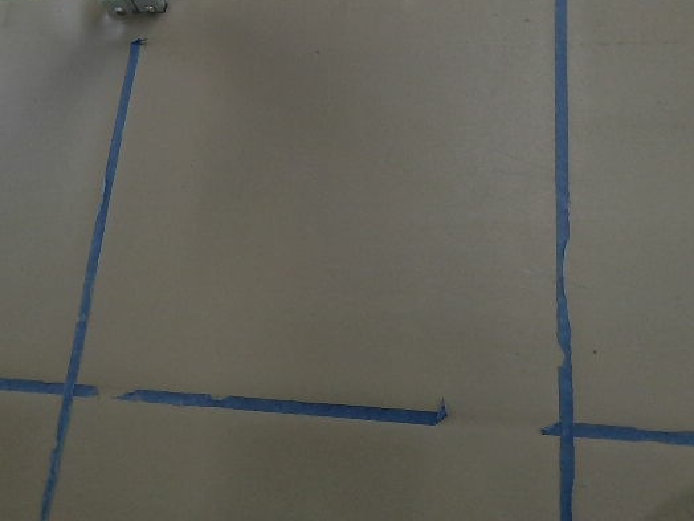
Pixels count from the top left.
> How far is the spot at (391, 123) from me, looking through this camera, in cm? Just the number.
53.5
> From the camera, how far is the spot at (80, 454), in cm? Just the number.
48.3
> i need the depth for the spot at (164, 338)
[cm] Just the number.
50.3
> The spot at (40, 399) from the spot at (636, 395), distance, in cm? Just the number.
46.6
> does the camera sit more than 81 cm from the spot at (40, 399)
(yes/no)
no
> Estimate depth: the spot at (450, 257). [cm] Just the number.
49.3
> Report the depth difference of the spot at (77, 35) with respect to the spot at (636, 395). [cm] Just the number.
16.3
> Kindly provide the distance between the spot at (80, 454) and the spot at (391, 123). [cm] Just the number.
37.7
